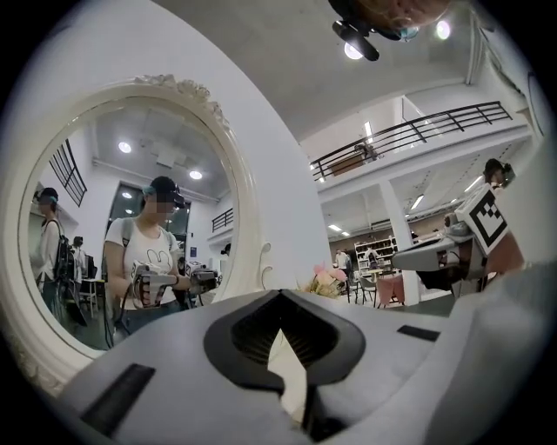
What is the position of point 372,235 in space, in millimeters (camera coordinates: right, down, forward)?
(4080, 559, 4996)

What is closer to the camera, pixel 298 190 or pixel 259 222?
pixel 259 222

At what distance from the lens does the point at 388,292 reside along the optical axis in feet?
6.11

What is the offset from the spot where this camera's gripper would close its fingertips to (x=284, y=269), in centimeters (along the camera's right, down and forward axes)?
(0.8, 9.5, 28.5)

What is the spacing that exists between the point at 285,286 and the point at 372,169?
2.96 meters

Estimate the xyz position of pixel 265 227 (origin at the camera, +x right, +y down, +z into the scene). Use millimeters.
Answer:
(-40, 14, 374)

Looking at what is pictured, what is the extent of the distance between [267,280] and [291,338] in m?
0.25

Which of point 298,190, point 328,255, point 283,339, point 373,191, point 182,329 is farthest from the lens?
point 373,191

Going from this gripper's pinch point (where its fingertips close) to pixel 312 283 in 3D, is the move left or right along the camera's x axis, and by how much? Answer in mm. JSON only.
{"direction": "right", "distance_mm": 87}

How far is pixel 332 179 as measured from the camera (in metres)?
2.84

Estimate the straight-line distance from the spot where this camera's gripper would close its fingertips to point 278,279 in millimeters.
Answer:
273

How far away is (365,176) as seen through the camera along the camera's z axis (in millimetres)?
2370

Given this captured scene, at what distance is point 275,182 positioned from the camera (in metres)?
0.51

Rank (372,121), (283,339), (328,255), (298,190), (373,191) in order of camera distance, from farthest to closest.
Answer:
1. (372,121)
2. (373,191)
3. (328,255)
4. (298,190)
5. (283,339)

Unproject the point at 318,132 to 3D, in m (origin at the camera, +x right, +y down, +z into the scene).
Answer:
(1.259, -2.909, 3.667)

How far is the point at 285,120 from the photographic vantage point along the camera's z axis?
3.51 m

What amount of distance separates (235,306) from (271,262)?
290 millimetres

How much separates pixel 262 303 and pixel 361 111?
495.3 cm

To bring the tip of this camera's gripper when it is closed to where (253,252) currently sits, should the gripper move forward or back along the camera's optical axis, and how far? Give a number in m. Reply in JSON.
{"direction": "forward", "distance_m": 0.197}

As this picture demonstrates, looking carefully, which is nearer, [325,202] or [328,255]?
[328,255]

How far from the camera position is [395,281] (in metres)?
1.84

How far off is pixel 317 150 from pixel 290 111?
1.57 meters

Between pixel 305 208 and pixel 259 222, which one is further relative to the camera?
pixel 305 208

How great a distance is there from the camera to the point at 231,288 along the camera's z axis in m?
0.24

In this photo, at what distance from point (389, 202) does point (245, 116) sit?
2729 millimetres

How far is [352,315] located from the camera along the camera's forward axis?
0.173ft

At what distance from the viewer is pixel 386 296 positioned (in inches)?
73.32
